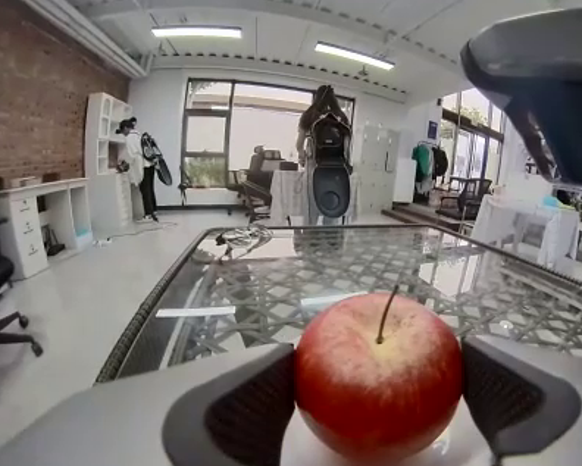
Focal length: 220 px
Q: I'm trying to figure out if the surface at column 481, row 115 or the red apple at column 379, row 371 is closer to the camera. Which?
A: red apple at column 379, row 371
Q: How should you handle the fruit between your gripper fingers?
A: Hold it firmly enough that it doesn't slip, but gently enough not to bruise it.
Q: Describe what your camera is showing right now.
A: A red apple is between two dark gripper fingers by a glass-topped table, in a bright room with desks, chairs, large windows and a brick wall.
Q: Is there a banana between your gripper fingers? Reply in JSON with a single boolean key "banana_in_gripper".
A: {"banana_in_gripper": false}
